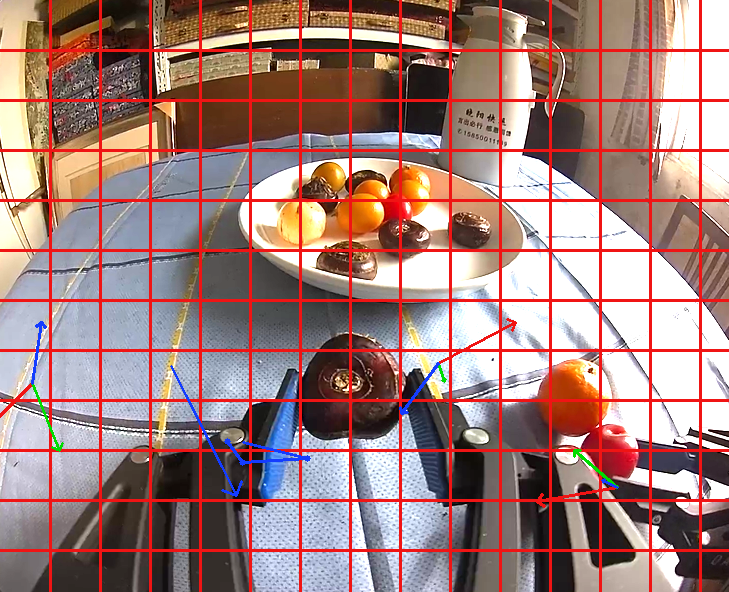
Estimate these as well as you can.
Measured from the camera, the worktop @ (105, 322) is 0.182 metres away.
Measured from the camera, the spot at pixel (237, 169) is 0.423 metres away.
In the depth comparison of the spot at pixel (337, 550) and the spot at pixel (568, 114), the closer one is the spot at pixel (337, 550).
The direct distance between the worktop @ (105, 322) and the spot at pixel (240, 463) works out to 0.207 metres.
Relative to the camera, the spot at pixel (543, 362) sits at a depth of 0.187 metres.
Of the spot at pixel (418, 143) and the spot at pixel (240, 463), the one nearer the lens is the spot at pixel (240, 463).
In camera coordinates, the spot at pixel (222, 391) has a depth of 0.156 metres.
